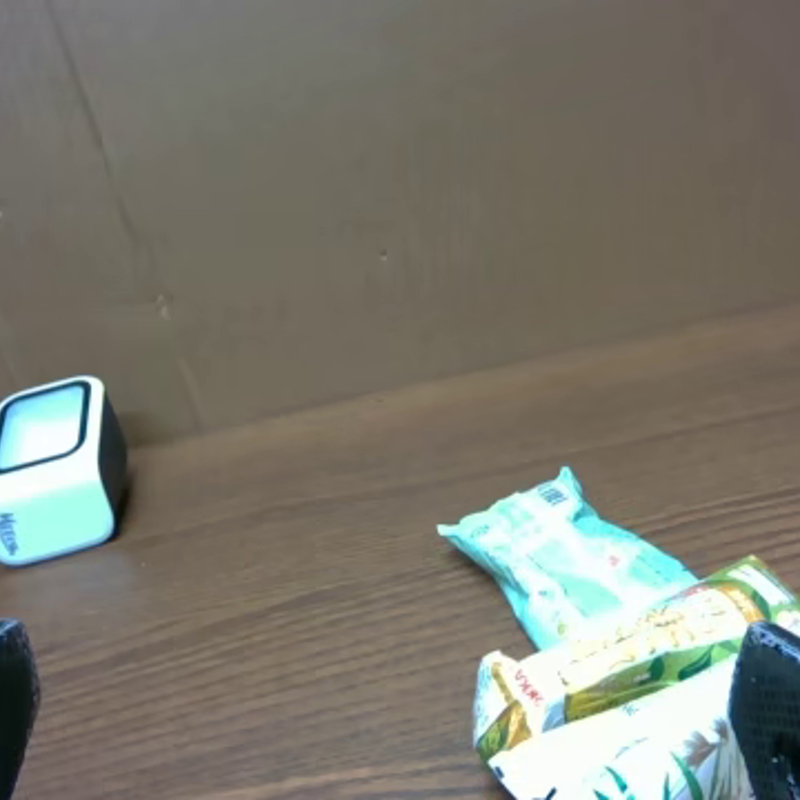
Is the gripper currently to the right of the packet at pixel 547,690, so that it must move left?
Nope
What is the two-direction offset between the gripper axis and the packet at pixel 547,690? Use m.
0.059 meters to the right, 0.129 meters down.
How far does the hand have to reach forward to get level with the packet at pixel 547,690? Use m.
Approx. 0.117 meters.
